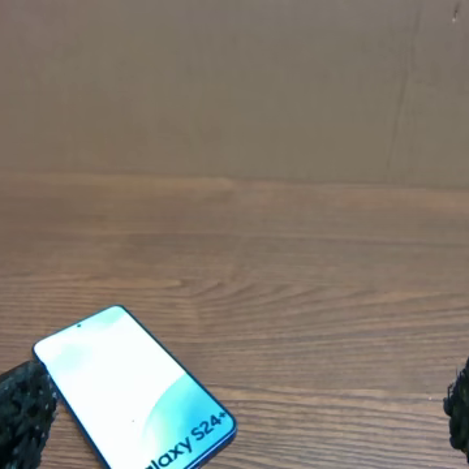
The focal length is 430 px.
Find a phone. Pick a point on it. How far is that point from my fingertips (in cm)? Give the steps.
Where the fingertips would meet: at (256, 385), depth ≈ 9.5 cm
Phone: at (156, 424), depth ≈ 26.1 cm
Ahead = object depth - fingertip depth = 26.1 - 9.5 = 16.6 cm
Right of the fingertips ≈ -6.3 cm
Down from the fingertips ≈ 8.3 cm
Straight-line distance = sqrt(ahead^2 + right^2 + down^2) = sqrt(16.6^2 + (-6.3)^2 + 8.3^2) = 19.6 cm
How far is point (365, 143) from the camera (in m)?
0.591
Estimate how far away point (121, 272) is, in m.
0.412
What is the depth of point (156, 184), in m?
0.592
